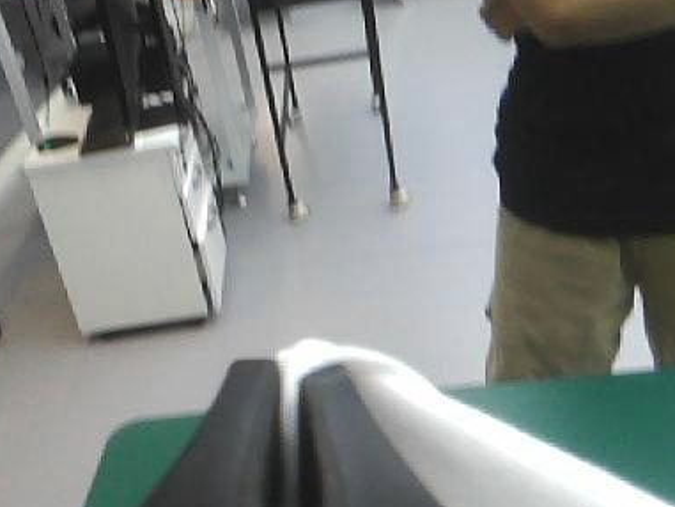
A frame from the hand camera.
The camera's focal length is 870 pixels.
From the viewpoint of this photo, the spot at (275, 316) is 246 cm away.
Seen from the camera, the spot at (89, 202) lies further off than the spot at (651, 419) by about 142 cm.
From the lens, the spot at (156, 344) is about 243 cm away.
